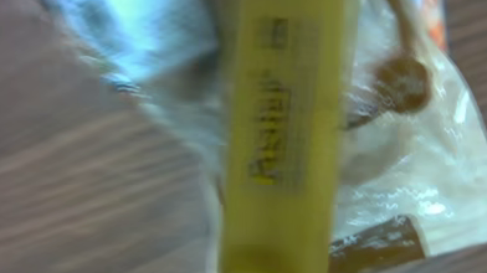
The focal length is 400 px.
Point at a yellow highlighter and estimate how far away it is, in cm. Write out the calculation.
Position in the image: (296, 15)
Edge pixels: (227, 163), (336, 176)
Apparent size = sqrt((336 - 227)^2 + (176 - 163)^2) = 110 px
True size: about 2.2 cm
Depth = focal length * true size / apparent size = 400 * 2.2 / 110 = 8.0 cm
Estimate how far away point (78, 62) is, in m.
0.180
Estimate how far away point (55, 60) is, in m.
0.179
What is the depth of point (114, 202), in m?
0.217
